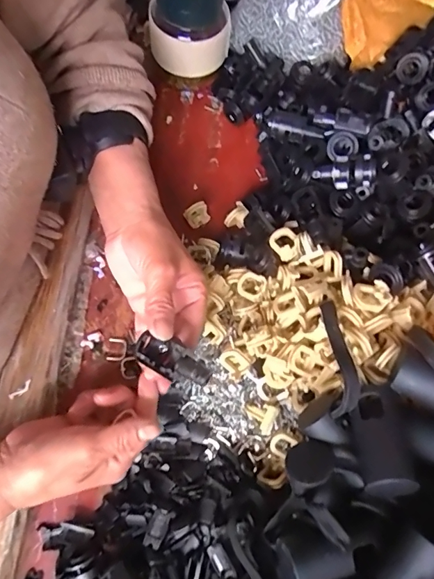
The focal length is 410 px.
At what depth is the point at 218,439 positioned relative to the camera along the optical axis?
335 millimetres

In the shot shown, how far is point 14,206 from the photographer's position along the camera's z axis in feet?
0.796

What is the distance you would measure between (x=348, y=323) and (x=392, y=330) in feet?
0.123

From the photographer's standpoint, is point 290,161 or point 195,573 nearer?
point 195,573

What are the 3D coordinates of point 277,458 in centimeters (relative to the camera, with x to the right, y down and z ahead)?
(4.8, 13.5, 32.8)

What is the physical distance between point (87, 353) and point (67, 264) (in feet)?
0.265

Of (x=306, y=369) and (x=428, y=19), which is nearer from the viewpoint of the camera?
(x=306, y=369)

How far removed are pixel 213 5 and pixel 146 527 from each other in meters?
0.443

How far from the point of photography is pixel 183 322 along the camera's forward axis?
0.300m

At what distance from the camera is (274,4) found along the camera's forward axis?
1.270 ft

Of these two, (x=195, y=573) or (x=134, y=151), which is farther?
(x=134, y=151)

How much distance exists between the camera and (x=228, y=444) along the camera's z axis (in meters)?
0.331

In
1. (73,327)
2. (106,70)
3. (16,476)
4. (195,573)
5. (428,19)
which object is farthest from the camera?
(428,19)

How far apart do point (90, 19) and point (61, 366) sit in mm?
276

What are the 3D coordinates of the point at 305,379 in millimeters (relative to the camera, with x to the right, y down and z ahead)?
(69, 70, 317)

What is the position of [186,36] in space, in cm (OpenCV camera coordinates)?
(-2.9, -24.1, 39.0)

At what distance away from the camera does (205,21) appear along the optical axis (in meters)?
0.381

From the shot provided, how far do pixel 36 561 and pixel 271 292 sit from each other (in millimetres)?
274

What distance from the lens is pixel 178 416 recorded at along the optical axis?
341 millimetres

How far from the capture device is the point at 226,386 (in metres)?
0.332

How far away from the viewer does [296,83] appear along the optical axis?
40.6 centimetres

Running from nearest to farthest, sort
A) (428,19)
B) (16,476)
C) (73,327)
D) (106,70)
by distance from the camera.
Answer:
1. (16,476)
2. (106,70)
3. (73,327)
4. (428,19)

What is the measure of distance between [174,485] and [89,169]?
25.7cm
